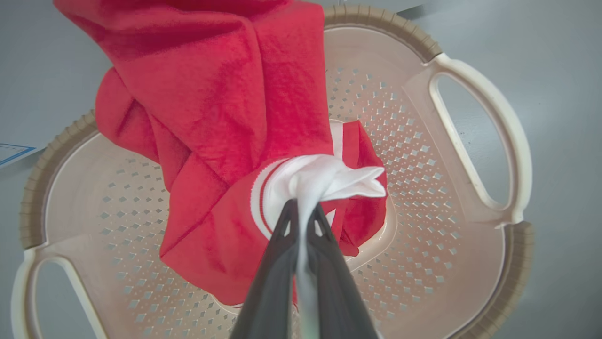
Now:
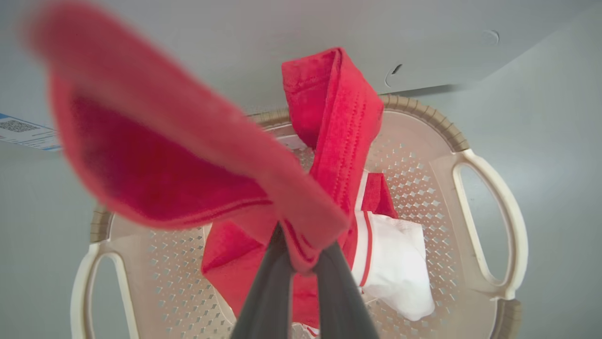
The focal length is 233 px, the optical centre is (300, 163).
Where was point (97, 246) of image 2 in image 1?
[32, 251]
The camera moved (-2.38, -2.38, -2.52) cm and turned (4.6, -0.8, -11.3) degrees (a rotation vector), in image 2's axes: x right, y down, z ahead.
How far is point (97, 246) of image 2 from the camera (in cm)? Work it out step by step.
Match in image 1: (32, 251)
Lens distortion: too large to triangulate
Estimated depth ~ 13.7 cm
